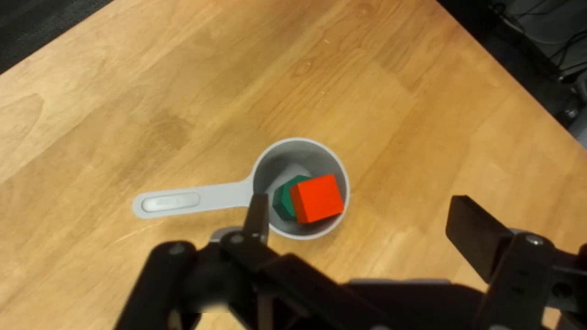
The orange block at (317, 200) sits 27 centimeters from the camera.
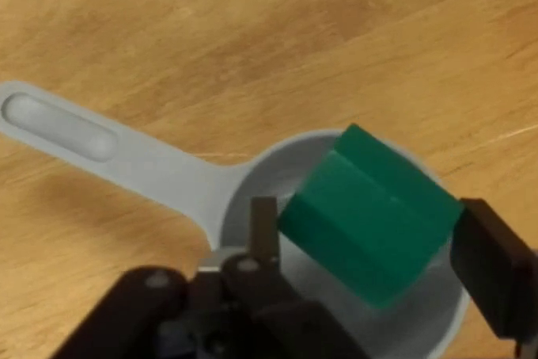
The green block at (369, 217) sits 16 centimeters from the camera.
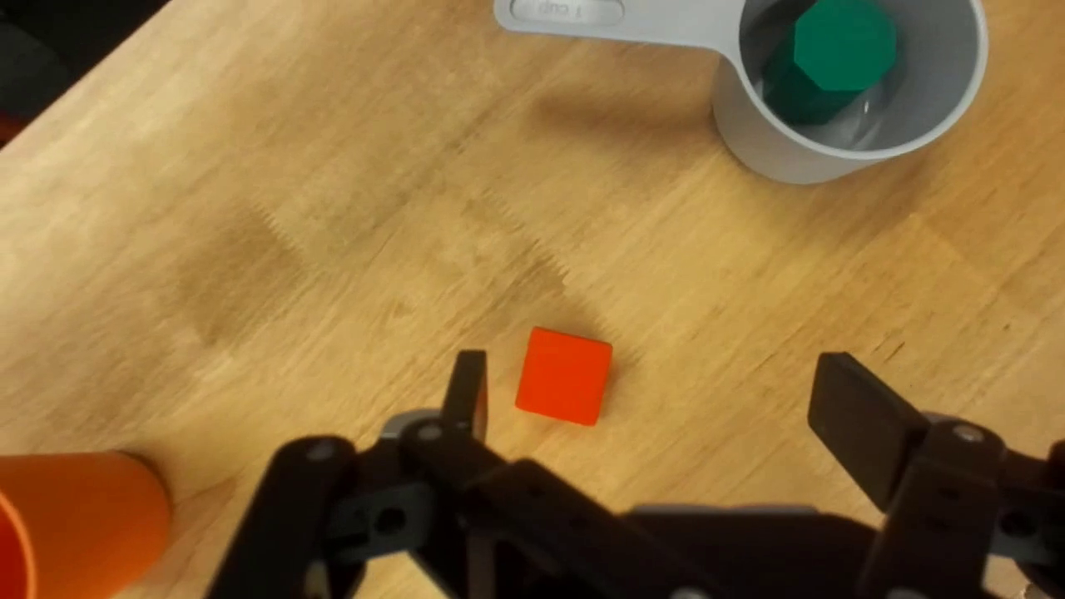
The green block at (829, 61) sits 23 centimeters from the camera.
